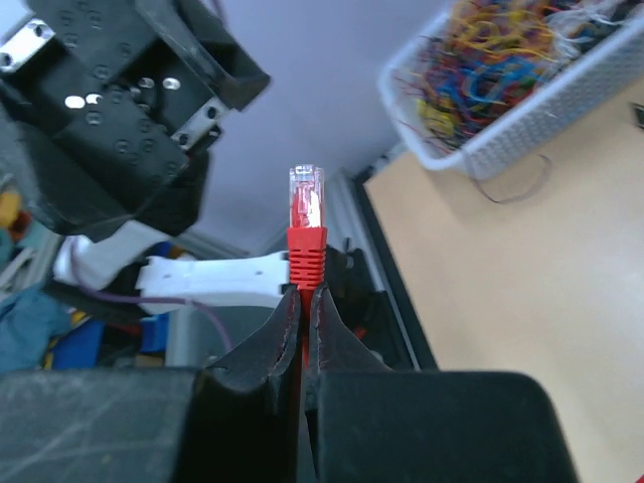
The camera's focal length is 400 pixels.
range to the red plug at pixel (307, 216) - 13.8 centimetres
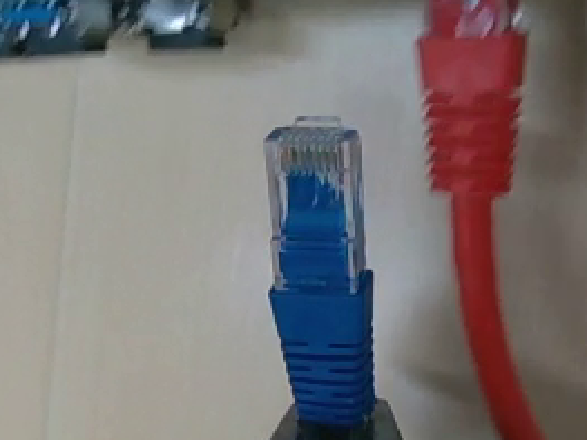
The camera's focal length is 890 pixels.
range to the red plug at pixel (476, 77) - 11.4 centimetres
